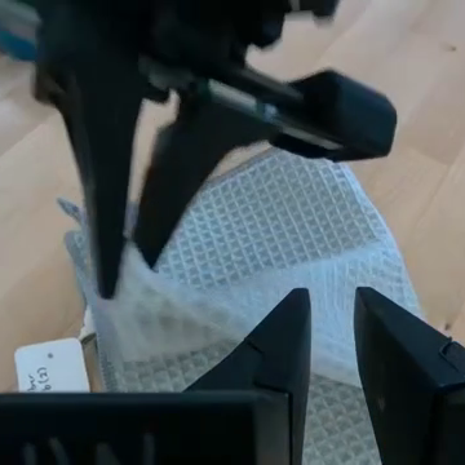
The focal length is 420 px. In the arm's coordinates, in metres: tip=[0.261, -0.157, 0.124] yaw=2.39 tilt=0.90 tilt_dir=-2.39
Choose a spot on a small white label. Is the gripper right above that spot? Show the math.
Small white label: pixel (52, 372)
Spot straight below the gripper: (287, 401)
Offset right in the picture ≈ -0.129 m
Offset up in the picture ≈ 0.015 m
Picture right, in the arm's axes = (cos(yaw), sin(yaw)) = (cos(2.39), sin(2.39)) = (-0.731, 0.683)
Picture up, in the arm's axes = (-sin(yaw), cos(yaw)) = (-0.683, -0.731)
Move = offset right × picture right + offset up × picture up = -0.129 × (-0.731, 0.683) + 0.015 × (-0.683, -0.731) = (0.084, -0.099) m
Target = tip + move = (0.261, -0.157) + (0.084, -0.099) = (0.345, -0.256) m
Length of the move = √(0.084² + (-0.099)²) = 0.130 m
Lined up (within 0.02 m)? 0.130 ≥ 0.02, so no
